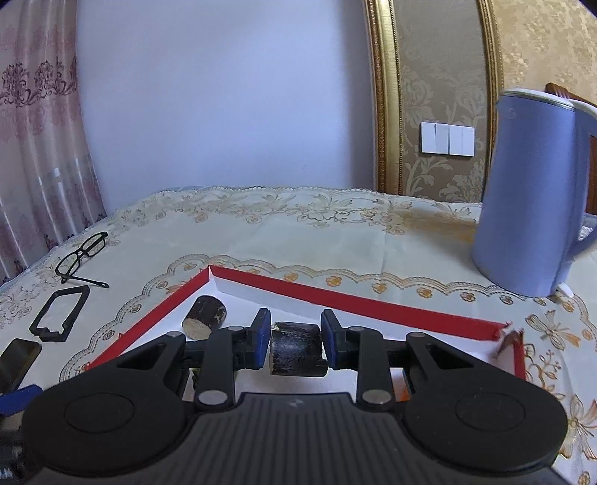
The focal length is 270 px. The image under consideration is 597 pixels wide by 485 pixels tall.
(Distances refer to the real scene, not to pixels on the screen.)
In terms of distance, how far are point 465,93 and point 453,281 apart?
0.645m

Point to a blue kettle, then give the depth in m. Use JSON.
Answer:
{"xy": [529, 194], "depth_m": 0.212}

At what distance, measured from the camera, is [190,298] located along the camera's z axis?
0.285 meters

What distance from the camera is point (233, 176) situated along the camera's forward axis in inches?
37.34

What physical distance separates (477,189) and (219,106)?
883 mm

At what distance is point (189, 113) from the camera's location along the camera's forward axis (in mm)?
861

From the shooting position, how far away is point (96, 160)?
101.1 centimetres

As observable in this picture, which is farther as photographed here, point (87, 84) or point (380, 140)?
point (87, 84)

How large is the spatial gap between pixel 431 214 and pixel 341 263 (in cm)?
22.7

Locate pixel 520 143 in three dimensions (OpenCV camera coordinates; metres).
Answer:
(0.238, -0.110, 0.206)

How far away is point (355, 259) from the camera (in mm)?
354

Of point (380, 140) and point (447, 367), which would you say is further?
point (380, 140)

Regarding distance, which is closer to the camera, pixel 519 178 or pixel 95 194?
pixel 519 178

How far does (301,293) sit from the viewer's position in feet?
0.858

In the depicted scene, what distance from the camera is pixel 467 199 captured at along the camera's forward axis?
74.5 cm

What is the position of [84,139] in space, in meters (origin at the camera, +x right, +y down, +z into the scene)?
(-0.970, -0.502, 0.945)

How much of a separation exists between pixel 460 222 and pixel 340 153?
0.527 meters

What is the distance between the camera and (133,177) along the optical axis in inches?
40.11
